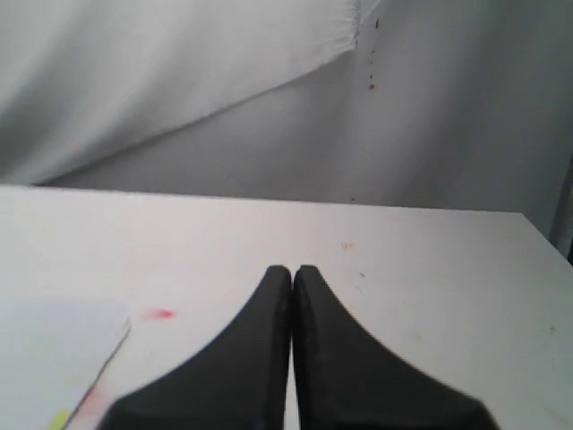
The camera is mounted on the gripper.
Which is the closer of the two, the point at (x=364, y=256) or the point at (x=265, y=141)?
the point at (x=364, y=256)
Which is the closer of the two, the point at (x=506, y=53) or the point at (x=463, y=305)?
the point at (x=463, y=305)
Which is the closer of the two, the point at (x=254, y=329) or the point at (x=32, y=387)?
the point at (x=254, y=329)
